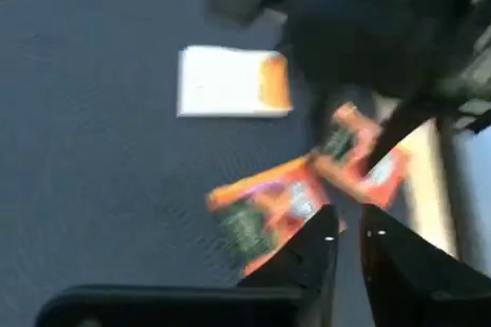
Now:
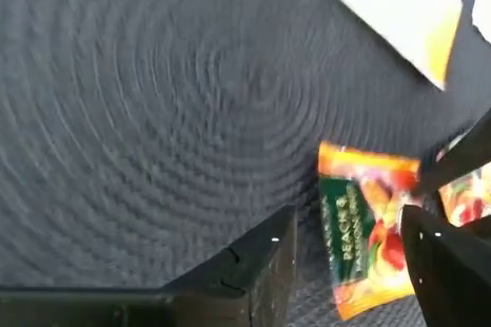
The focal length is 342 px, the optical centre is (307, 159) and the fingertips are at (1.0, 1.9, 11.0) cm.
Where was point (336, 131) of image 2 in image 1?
[219, 180]
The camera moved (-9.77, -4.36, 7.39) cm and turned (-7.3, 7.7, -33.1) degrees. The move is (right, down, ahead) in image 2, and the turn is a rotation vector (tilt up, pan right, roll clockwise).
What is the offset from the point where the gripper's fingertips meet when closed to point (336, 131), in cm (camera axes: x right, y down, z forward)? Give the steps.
Same point in image 1: (219, 180)
Lens distortion: small
With the camera's turn undone = (219, 180) rotated by (7.3, -7.7, 33.1) degrees = (185, 71)
Disparity in x = 185 - 336 = -151 px
Pixels from centre = 185 - 307 = -122 px
Depth = (focal length · move right - pixels from centre · move ahead) / disparity = (342 · (-9.77) - (-122) · 7.39) / (-151) = (-3341.34 - (-901.58)) / (-151) = -2439.76 / (-151) = 16.2 cm
Right of the camera = (x - centre x) · depth / focal length = (336 - 307) · 16.2 / 342 = 1.4 cm
Down from the camera = (y - centre y) · depth / focal length = (131 - 159) · 16.2 / 342 = -1.3 cm
Offset = (right, down, depth) - fingertips = (1.4, -1.3, 16.2) - (1.0, 1.9, 11.0) = (0.4, -3.2, 5.2) cm
Between the fingers? no
